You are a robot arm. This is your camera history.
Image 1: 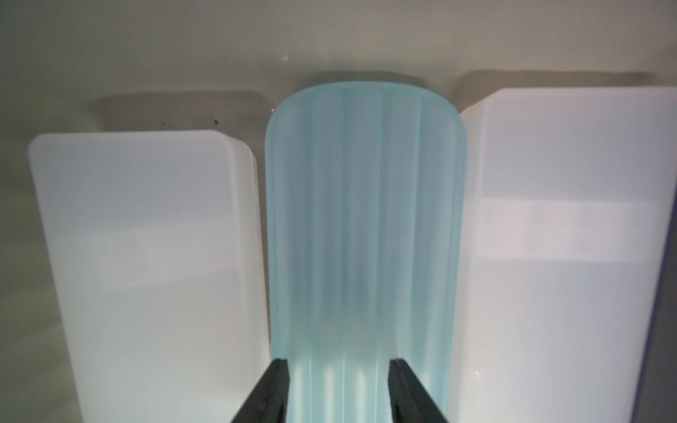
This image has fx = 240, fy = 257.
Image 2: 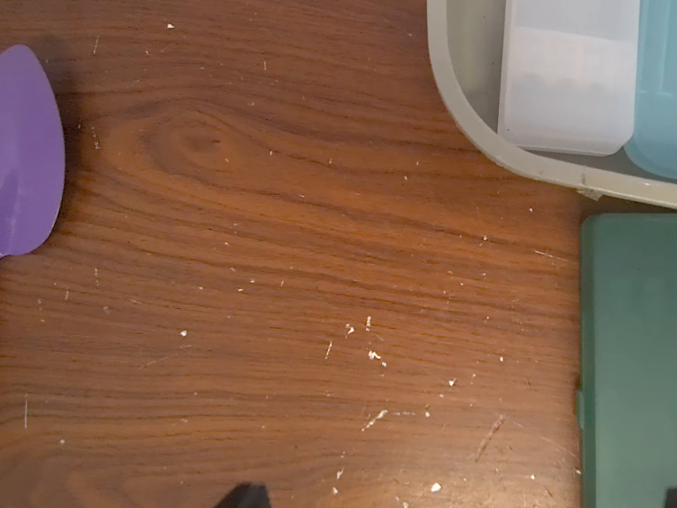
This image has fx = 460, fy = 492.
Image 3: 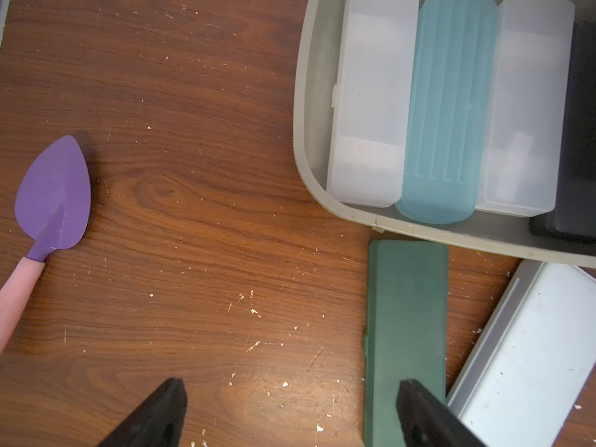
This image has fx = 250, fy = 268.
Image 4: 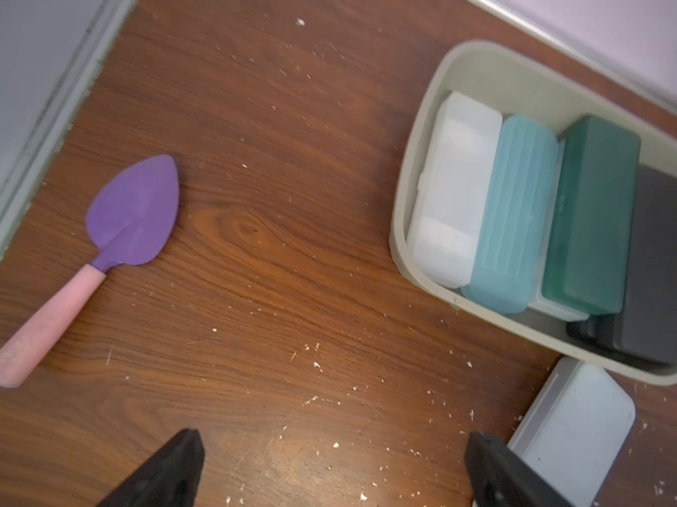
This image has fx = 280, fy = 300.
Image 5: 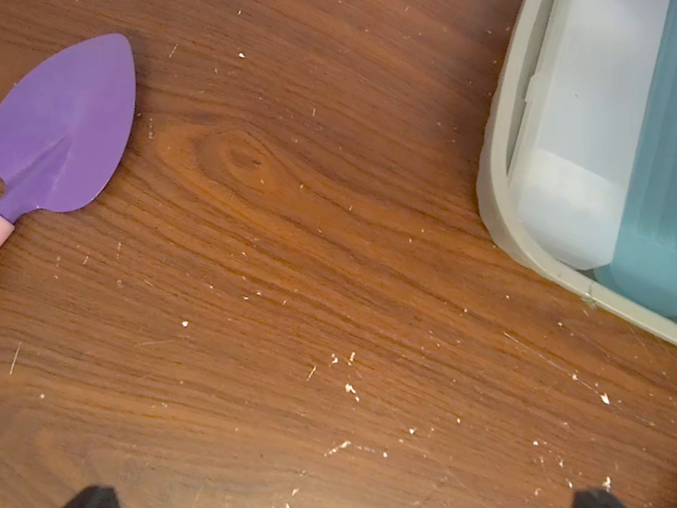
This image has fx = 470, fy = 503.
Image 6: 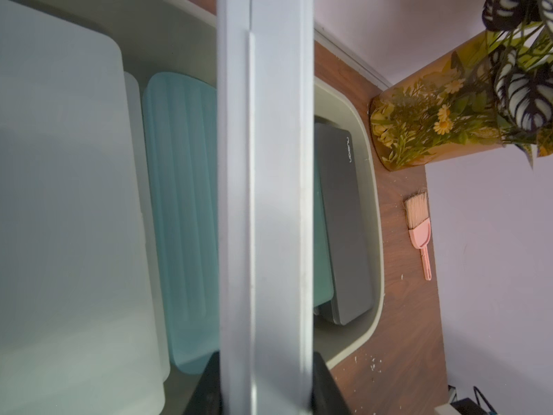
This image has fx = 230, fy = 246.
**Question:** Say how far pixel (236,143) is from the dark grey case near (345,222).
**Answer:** 0.227 m

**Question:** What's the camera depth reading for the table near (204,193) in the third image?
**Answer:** 0.258 m

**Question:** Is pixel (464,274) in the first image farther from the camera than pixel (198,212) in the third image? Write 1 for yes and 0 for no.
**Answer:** 0

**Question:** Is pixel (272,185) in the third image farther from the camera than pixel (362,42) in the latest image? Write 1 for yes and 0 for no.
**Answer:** 0

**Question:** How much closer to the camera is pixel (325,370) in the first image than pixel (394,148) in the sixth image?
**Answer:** 0.354 m

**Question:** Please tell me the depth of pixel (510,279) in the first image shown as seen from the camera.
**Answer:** 0.098 m

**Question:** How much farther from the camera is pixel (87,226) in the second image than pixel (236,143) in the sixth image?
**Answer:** 0.233 m

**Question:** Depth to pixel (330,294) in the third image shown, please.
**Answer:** 0.256 m

